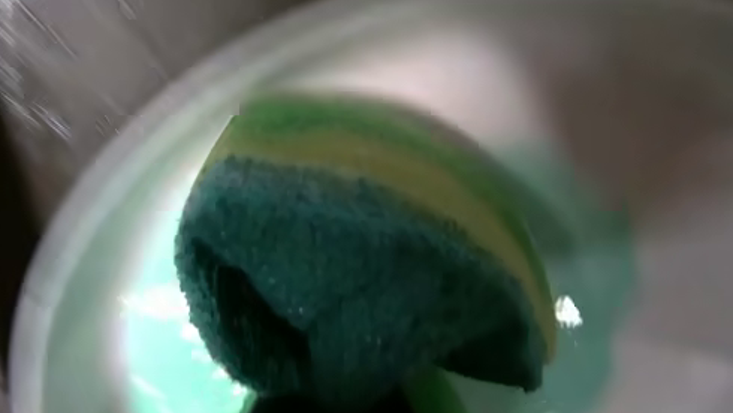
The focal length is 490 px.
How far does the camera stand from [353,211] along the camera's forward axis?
7.8 cm

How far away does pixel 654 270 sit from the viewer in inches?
4.34

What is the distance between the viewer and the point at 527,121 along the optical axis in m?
0.091

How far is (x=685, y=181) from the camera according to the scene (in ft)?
0.329

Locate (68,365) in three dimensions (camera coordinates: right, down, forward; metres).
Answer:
(-0.062, 0.033, 0.097)

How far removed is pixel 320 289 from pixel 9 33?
7.1 cm

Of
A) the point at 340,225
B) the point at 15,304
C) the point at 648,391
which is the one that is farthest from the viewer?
the point at 648,391

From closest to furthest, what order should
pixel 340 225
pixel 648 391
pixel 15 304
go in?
pixel 340 225, pixel 15 304, pixel 648 391

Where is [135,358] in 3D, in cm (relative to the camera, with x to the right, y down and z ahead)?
(-4.9, 3.2, 10.0)

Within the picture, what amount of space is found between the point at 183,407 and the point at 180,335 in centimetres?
1.9

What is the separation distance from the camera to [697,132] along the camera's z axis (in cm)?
9.5

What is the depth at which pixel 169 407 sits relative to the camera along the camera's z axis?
0.106 metres

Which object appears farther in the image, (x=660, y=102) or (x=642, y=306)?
(x=642, y=306)

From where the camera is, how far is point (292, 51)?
8.3 cm

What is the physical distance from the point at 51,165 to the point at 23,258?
0.072ft

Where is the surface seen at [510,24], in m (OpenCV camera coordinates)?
(0.025, -0.031, 0.084)

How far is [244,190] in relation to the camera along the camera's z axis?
8.0 centimetres

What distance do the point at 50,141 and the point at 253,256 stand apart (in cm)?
4.7

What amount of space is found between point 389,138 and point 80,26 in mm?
58

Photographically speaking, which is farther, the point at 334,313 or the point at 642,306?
the point at 642,306

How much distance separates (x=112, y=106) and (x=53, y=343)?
5.0 cm

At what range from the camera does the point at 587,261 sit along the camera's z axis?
10.7 cm
